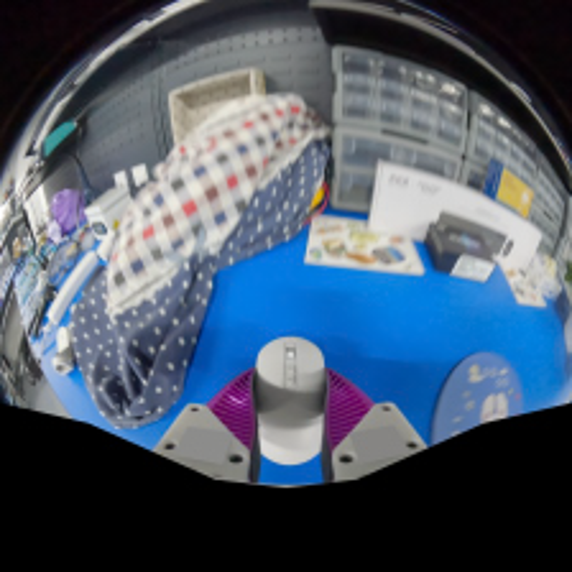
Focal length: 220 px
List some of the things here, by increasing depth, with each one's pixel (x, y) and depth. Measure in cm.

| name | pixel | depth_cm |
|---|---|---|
| purple object | [346, 407] | 9.7 |
| purple object | [233, 404] | 9.9 |
| checkered polka dot cloth | [134, 358] | 20.1 |
| checkered polka dot cloth | [197, 197] | 26.5 |
| black box | [455, 251] | 29.7 |
| white box | [404, 200] | 34.8 |
| white illustrated card | [333, 241] | 39.5 |
| white box | [105, 213] | 42.6 |

